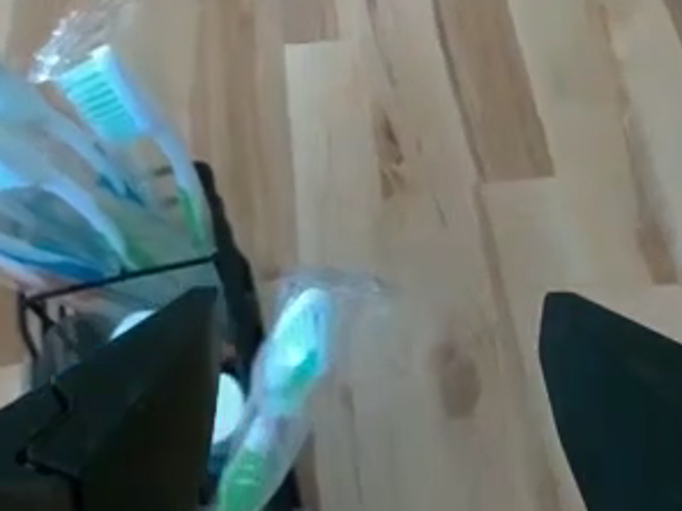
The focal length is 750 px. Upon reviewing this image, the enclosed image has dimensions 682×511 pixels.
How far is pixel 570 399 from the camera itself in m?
0.098

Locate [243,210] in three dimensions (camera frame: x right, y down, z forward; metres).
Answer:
(-0.050, -0.023, 0.376)

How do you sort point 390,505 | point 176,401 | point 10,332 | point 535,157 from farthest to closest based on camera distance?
point 535,157 → point 10,332 → point 390,505 → point 176,401

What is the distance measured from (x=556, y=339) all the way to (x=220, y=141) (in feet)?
1.033

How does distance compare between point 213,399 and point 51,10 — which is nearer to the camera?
point 213,399

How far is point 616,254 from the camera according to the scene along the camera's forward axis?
0.362m

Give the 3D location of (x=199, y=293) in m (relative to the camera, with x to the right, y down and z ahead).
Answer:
(-0.020, 0.005, 0.105)

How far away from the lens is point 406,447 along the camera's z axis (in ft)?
1.075

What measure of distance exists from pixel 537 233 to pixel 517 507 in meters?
0.128

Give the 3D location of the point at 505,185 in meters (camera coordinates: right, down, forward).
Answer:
(0.083, -0.036, 0.379)

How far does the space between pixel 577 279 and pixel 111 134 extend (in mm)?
243

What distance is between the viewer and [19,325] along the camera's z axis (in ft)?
1.157

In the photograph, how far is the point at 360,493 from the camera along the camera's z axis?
0.320 meters

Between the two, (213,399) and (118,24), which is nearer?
(213,399)

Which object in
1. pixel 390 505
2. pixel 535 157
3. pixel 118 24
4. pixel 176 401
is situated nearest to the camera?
pixel 176 401

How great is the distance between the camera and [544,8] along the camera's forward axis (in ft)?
1.399

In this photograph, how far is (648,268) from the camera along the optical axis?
1.178ft

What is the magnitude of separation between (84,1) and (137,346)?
16.20 inches

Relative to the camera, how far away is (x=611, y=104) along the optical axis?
1.305 ft

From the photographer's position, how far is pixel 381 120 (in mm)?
397

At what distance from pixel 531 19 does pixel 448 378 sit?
217mm

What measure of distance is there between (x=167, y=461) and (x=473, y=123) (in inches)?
13.38

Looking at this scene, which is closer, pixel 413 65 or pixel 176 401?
pixel 176 401
